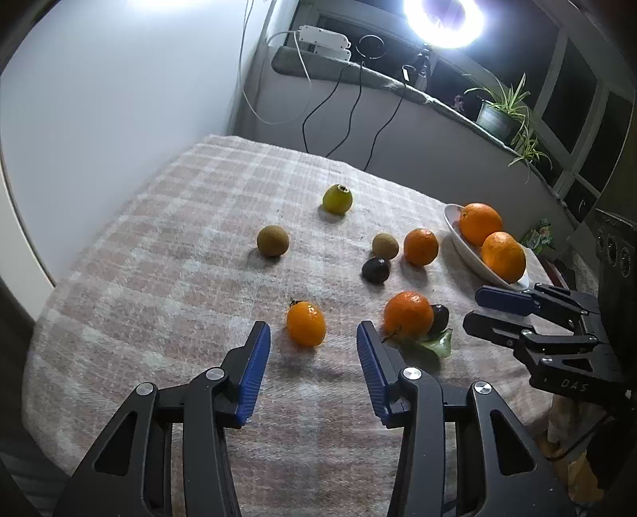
Between the spot at pixel (x=336, y=423) and the spot at pixel (x=205, y=302), the one lying at greater depth is the spot at pixel (x=205, y=302).
Seen from the camera, the spot at pixel (x=324, y=73) lies further off than the spot at pixel (x=421, y=328) by about 0.318m.
In this image, the depth of the table located at (x=167, y=286) is roughly 0.151m.
The estimated depth of the spot at pixel (x=404, y=96) from the camera is 0.502m.
Out of the spot at pixel (x=372, y=340) and the spot at pixel (x=244, y=257), the one further from the camera is the spot at pixel (x=244, y=257).
A string stretched from the spot at pixel (x=336, y=423) to the table located at (x=167, y=286) would measure 0.143m.
